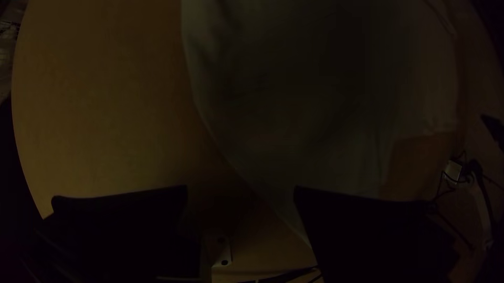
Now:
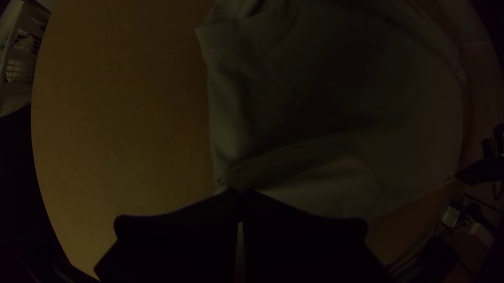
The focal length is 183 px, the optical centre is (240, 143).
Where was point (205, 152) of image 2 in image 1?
[175, 46]
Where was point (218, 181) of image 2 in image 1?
[190, 75]
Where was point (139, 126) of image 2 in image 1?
[109, 37]
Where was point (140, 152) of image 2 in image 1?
[108, 62]
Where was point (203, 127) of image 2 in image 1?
[174, 22]
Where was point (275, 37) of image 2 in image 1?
out of view
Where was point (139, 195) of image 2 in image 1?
[103, 113]
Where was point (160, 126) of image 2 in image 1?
[131, 30]
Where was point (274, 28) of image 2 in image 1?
out of view
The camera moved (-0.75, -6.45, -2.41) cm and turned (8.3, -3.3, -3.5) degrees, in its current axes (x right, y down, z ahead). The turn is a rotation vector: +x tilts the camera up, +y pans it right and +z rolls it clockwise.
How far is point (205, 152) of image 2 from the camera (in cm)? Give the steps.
Same point in image 1: (175, 46)
Lens distortion: too large to triangulate
Depth ≈ 15.1 cm
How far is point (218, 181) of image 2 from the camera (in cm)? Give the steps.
Same point in image 1: (190, 75)
Lens distortion: too large to triangulate
Depth ≈ 15.1 cm
